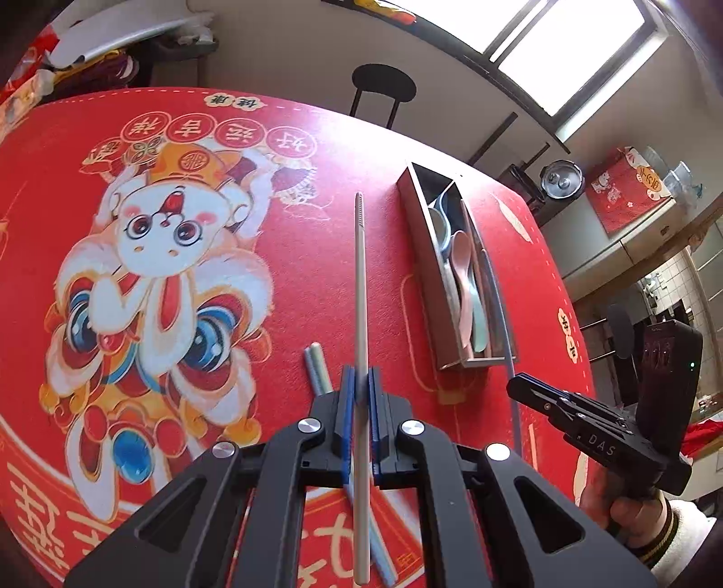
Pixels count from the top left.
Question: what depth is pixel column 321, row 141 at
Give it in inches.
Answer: Roughly 13.7in.

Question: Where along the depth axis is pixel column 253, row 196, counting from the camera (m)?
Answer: It's about 0.257m away.

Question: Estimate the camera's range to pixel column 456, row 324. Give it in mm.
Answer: Approximately 239mm.

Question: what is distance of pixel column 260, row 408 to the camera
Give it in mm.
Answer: Estimated at 180mm.

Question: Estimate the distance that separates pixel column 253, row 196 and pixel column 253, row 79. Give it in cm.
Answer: Close to 98.5cm.

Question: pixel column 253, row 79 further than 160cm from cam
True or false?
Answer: False.

